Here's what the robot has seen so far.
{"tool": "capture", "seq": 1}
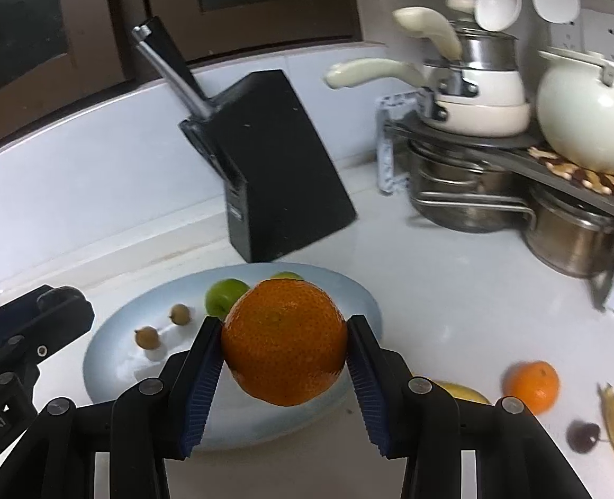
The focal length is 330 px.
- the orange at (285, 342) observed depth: 99 mm
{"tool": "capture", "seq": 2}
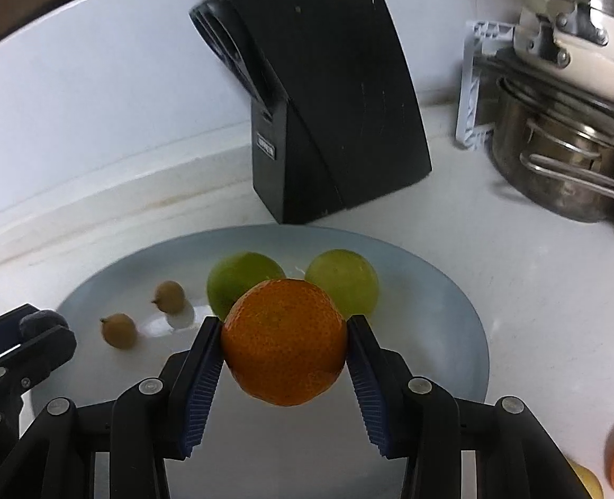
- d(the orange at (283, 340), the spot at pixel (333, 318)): 19 mm
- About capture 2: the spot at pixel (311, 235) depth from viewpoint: 251 mm
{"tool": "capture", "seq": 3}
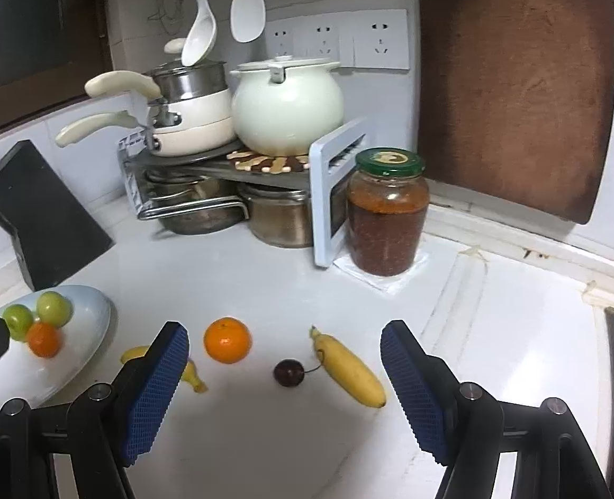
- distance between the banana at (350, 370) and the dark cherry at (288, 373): 55 mm
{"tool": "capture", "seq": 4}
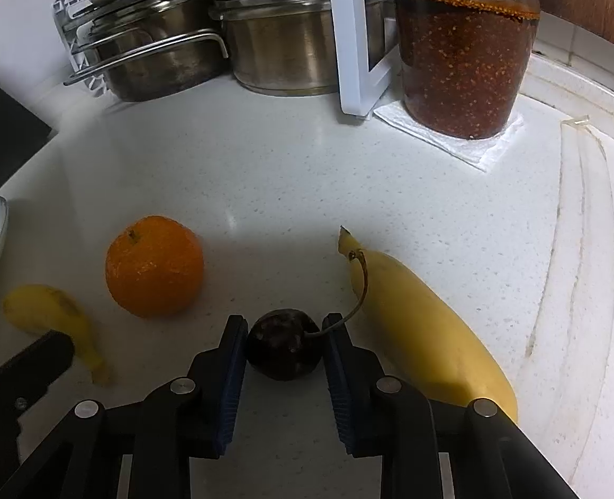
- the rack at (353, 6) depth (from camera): 142 mm
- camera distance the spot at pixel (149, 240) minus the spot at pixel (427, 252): -28 mm
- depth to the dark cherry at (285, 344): 107 mm
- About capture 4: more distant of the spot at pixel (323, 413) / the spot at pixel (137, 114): The spot at pixel (137, 114)
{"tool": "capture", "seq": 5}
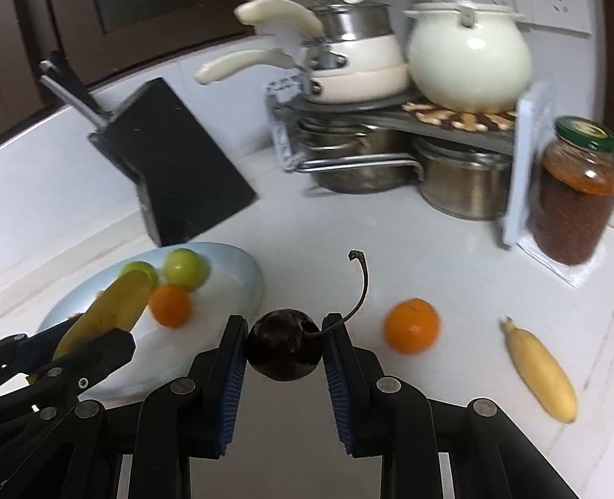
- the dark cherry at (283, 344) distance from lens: 106 mm
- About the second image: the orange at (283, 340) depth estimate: 98 mm
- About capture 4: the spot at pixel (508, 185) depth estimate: 176 mm
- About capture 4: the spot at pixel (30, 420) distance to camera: 106 mm
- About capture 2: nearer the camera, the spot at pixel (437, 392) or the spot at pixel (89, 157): The spot at pixel (437, 392)
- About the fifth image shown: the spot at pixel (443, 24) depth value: 264 mm
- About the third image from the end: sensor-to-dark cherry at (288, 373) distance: 277 mm
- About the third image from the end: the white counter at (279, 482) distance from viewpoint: 208 mm
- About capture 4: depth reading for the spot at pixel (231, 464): 102 mm
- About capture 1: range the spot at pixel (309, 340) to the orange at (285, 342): 8 mm
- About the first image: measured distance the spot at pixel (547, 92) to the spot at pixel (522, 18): 210 mm
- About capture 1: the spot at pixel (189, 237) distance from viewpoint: 468 mm
